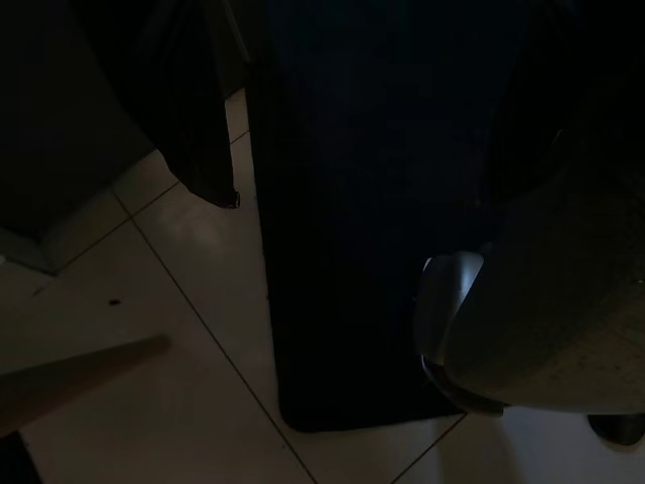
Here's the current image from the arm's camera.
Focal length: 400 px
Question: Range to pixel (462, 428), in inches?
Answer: 22.2 in.

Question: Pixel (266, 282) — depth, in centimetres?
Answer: 67.8 cm.

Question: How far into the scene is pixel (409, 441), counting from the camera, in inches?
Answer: 22.3 in.

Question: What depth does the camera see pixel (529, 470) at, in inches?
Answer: 20.8 in.

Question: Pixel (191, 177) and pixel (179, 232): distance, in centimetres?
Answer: 64.5 cm.

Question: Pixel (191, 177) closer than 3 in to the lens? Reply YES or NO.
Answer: NO.

